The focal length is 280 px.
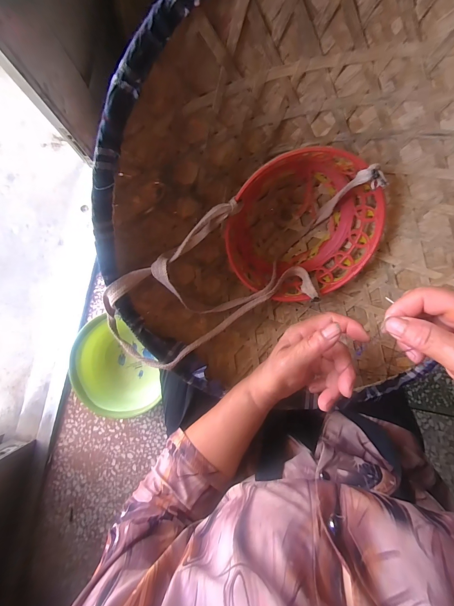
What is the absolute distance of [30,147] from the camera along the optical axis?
34.87 inches

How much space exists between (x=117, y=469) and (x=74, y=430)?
0.533 ft

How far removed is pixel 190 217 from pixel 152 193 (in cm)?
5.6

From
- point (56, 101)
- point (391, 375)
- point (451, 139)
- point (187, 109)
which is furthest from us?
point (56, 101)

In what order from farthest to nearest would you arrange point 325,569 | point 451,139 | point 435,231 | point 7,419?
1. point 7,419
2. point 435,231
3. point 451,139
4. point 325,569

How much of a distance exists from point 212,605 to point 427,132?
43.7 cm

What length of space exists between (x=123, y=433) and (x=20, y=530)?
342 mm

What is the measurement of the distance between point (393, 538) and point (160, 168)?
1.167 feet

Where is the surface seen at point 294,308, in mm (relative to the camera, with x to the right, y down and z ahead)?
(98, 8, 404)

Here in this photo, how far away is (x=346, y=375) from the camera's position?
27.4 cm

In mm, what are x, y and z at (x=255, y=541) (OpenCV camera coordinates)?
(21, 184, 210)

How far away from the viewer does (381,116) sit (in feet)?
0.919

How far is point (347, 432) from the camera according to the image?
1.246 feet

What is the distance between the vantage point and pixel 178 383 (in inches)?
14.50

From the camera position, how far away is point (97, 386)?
29.76 inches

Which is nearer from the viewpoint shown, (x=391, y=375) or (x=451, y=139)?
(x=451, y=139)

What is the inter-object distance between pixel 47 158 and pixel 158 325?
89.4 cm

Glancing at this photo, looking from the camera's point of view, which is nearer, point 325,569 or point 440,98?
point 325,569

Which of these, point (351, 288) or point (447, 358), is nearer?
point (447, 358)

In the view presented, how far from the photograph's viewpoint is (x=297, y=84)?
0.854ft

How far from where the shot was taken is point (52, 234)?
900 mm

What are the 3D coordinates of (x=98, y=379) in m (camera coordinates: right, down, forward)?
(-0.360, 0.215, 0.759)

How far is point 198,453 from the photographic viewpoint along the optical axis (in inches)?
12.60
